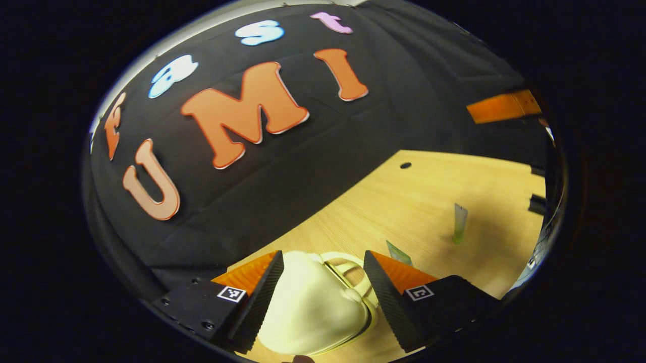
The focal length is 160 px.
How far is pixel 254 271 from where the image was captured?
9.8cm

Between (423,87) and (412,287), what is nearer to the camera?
(412,287)

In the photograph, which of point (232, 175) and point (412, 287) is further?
point (232, 175)

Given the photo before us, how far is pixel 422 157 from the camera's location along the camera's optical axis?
22.03 inches

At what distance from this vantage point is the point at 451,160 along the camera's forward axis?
40.3 cm

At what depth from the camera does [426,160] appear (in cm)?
51.9

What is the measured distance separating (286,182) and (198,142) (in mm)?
373

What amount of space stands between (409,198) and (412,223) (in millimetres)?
114

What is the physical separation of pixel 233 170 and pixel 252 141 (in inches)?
5.27

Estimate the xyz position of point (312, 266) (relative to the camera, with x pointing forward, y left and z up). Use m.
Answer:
(0.274, 0.018, -0.179)

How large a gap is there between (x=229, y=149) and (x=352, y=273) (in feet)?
1.84

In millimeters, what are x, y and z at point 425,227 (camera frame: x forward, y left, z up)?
(328, -256, -121)

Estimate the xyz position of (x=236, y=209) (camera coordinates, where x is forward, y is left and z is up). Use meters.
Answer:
(0.550, 0.327, -0.111)

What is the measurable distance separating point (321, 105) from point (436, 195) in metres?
0.53

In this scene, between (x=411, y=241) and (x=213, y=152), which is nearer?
(x=411, y=241)

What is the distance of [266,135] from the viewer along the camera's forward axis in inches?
20.15

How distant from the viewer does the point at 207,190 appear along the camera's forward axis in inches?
19.03

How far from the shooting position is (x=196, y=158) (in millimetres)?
436

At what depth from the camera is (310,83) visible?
1.628 ft

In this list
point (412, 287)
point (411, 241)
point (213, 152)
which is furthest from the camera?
point (213, 152)

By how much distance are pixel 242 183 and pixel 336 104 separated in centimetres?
49.4

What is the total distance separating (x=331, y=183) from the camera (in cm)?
65.8

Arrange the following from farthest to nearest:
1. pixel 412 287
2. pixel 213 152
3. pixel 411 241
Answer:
pixel 213 152
pixel 411 241
pixel 412 287
